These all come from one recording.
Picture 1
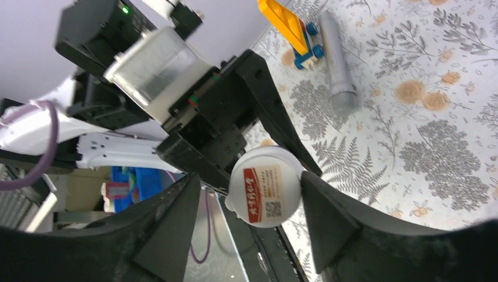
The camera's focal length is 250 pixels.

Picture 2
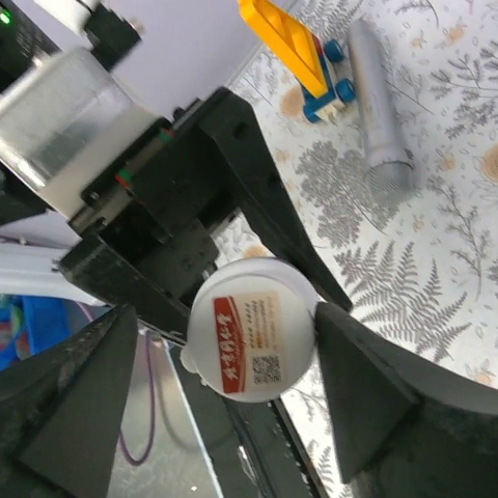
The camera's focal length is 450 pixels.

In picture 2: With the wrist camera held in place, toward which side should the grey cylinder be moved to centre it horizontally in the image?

left

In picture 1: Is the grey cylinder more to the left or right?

right

